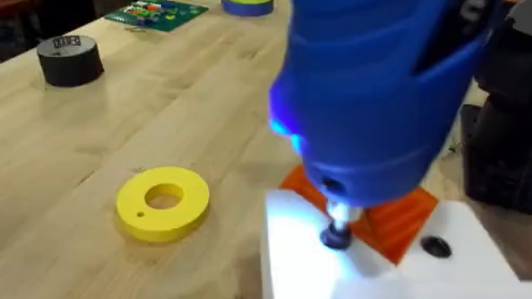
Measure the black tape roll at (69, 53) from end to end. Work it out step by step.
Actual size: about 8.2 cm
Edge pixels: (42, 68), (98, 53)
Size in the image = sqrt((98 - 42)^2 + (68 - 53)^2) = 58 px
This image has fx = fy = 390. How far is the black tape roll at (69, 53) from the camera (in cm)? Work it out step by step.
Distance = focal length * actual size / size in the image = 390 * 8.2 / 58 = 55.1 cm
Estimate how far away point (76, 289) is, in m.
0.317
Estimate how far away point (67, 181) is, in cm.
42.2
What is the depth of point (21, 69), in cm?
63.4
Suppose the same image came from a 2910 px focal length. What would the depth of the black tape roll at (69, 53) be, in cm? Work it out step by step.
Distance = focal length * actual size / size in the image = 2910 * 8.2 / 58 = 411.4 cm
